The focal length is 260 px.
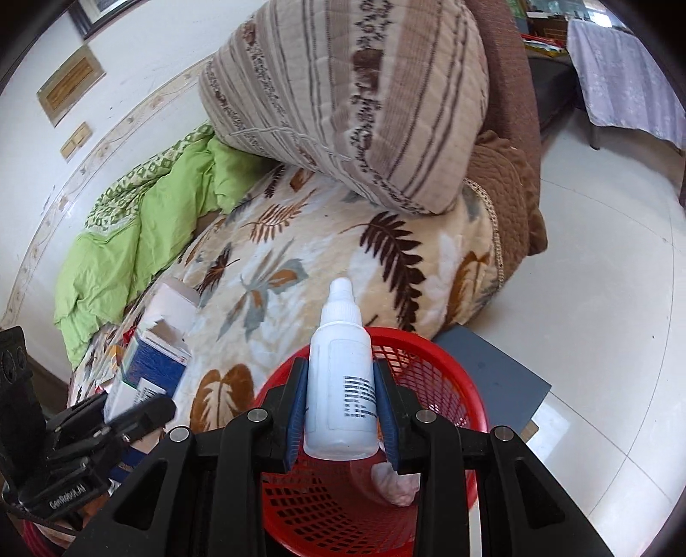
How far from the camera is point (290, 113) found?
320mm

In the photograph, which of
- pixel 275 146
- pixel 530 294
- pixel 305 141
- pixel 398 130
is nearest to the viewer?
pixel 398 130

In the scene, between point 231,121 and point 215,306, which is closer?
point 215,306

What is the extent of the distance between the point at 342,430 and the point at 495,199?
362mm

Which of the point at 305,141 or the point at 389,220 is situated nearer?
the point at 389,220

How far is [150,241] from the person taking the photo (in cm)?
67.8

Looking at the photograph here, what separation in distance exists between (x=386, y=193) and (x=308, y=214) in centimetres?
20.4

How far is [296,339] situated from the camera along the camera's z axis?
282mm

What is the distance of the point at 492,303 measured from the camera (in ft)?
2.065

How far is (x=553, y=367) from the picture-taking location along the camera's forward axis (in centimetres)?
45.3

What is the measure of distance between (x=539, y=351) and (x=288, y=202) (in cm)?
68.1

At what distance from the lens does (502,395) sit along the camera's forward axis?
0.284 metres

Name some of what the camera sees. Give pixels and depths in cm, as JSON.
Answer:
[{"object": "bed", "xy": [299, 256], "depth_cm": 36.5}, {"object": "red basket", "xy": [433, 377], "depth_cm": 20.2}, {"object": "striped cushion", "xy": [365, 107], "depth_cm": 18.9}]

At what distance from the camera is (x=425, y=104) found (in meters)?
0.169

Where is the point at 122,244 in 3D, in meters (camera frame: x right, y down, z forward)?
(-0.704, -0.167, 0.635)

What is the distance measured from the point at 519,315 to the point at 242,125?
848mm

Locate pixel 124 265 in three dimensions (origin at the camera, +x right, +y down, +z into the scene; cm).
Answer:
(-68.1, -9.7, 63.4)

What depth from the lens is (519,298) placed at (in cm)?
59.6
